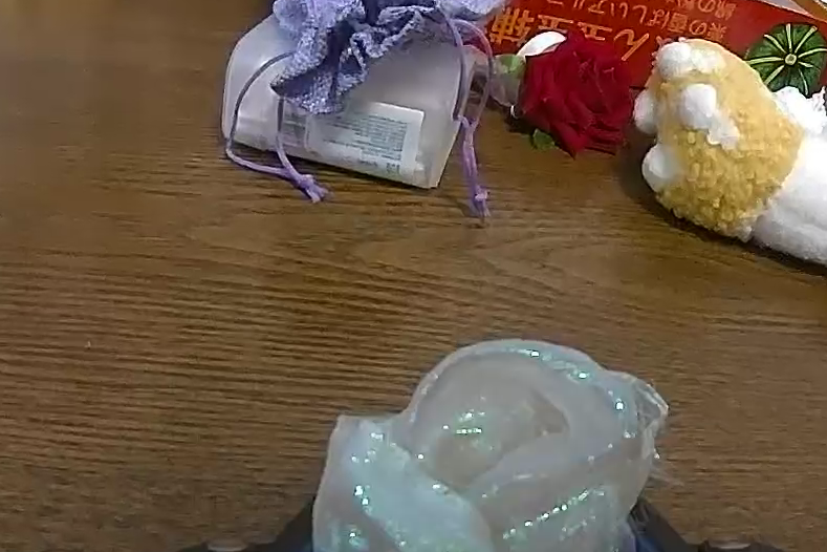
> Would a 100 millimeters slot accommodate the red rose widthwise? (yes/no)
Yes
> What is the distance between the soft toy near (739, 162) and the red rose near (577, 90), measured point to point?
Approx. 87 millimeters
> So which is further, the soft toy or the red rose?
The red rose
